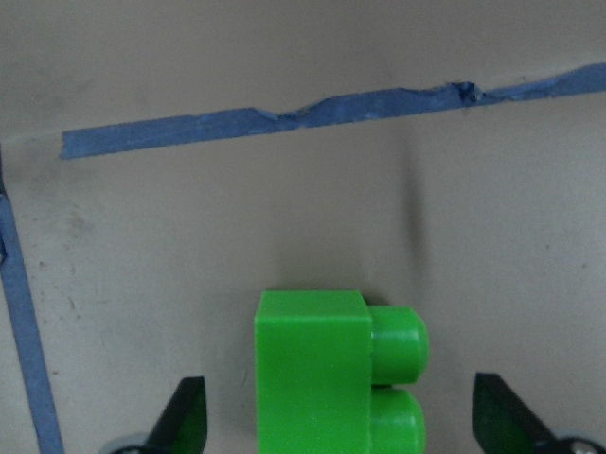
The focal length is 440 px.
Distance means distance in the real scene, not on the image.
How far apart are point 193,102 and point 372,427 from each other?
0.13m

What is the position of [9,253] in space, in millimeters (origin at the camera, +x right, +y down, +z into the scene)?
(-114, 10, 169)

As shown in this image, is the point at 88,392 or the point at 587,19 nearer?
the point at 587,19

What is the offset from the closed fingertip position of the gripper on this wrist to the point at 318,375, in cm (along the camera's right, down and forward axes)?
(-0.7, -1.0, -1.9)

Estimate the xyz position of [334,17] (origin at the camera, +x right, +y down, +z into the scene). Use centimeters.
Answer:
(1.1, -7.5, 15.7)

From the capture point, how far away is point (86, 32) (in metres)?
0.16

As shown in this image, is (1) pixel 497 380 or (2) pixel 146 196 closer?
(1) pixel 497 380

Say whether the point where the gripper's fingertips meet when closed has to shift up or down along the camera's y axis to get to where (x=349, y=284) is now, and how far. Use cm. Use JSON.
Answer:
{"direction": "up", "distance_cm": 3.5}

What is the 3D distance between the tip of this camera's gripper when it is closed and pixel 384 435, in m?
0.02

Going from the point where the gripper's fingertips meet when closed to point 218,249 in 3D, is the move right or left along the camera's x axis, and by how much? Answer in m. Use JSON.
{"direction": "left", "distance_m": 0.045}

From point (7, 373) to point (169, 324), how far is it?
7.0cm

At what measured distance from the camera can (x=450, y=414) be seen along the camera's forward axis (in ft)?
0.58

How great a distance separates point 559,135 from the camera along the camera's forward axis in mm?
162

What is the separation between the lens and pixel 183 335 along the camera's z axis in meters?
0.17

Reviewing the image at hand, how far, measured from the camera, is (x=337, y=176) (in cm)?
16.5

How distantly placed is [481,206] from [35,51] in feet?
0.57

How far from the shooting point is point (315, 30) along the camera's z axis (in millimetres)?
158

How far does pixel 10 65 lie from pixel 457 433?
222 mm

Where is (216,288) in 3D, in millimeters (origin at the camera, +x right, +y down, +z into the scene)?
(-34, 24, 171)

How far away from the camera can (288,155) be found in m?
0.16

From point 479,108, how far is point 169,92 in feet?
0.37

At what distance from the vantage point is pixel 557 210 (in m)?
0.17

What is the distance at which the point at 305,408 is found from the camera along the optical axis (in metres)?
0.14

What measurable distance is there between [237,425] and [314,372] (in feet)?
0.20
